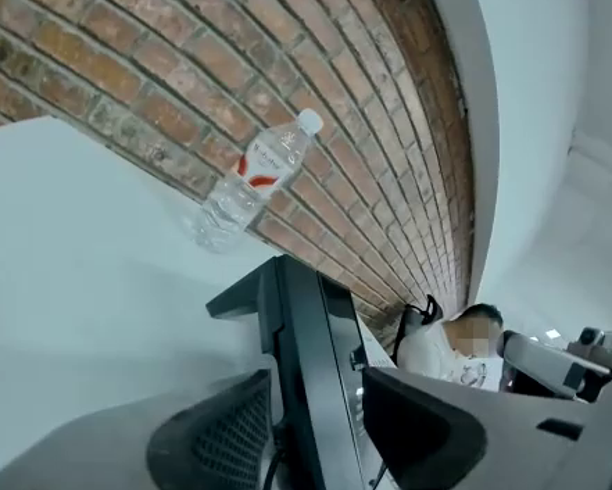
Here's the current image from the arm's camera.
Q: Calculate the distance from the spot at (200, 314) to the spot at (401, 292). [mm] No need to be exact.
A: 1043 mm
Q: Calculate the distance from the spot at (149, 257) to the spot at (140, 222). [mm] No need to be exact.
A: 59 mm
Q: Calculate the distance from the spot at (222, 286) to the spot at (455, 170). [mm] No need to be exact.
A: 839 mm
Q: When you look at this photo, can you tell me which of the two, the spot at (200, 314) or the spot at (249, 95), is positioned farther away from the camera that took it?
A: The spot at (249, 95)
